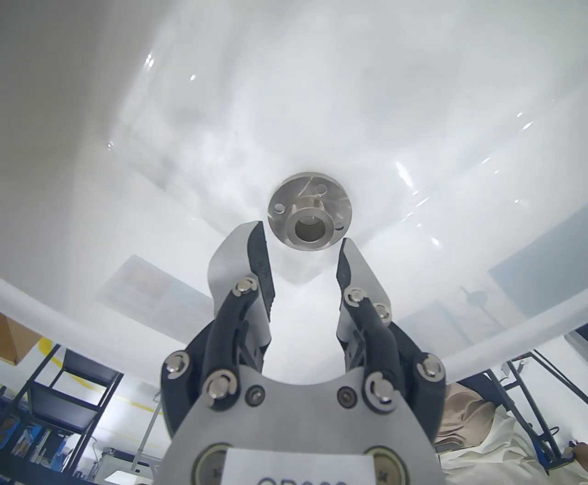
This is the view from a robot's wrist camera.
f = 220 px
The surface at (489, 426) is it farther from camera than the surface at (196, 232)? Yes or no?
yes
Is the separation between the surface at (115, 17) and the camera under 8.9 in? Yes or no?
yes
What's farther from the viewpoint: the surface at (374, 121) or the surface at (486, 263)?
Between the surface at (374, 121) and the surface at (486, 263), the object deeper in the scene is the surface at (486, 263).
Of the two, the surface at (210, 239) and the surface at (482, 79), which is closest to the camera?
Depth-wise, of the surface at (210, 239) and the surface at (482, 79), the nearer is the surface at (482, 79).
